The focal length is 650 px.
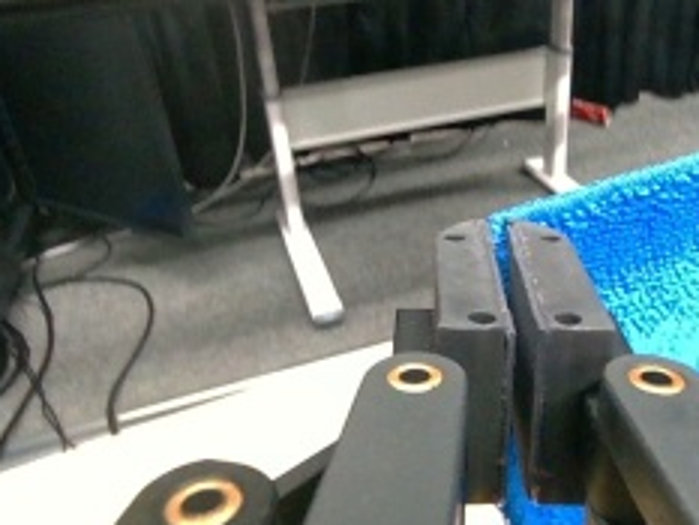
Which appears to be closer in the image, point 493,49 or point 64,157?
point 64,157

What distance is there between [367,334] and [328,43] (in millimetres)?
892

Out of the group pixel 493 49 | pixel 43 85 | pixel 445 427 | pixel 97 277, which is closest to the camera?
pixel 445 427

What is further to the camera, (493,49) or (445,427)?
(493,49)

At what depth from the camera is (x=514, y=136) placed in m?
2.044

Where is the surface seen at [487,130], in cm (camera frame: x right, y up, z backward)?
(45.9, 43.7, -210.5)

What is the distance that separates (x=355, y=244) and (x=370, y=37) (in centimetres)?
62.8

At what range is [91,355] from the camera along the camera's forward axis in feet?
4.659

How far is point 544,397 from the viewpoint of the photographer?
0.076 m

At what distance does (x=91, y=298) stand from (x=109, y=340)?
0.176 m

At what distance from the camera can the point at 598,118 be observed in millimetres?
2073

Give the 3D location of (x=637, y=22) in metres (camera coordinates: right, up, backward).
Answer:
(0.968, 0.809, -2.058)

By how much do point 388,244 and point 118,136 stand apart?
651 millimetres

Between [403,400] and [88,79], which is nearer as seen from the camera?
[403,400]

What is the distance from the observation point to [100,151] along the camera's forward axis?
150.0cm

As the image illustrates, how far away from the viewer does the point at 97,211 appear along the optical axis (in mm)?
1640

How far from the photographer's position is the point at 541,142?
200.0 cm

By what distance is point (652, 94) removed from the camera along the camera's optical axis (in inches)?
89.39

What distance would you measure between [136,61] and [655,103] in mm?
1753

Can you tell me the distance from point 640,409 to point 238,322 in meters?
1.417

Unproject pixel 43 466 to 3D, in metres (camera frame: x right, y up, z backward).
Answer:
(-0.151, -0.102, -0.349)

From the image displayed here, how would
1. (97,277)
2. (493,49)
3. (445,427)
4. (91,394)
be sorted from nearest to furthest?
(445,427), (91,394), (97,277), (493,49)

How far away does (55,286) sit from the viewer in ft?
5.383
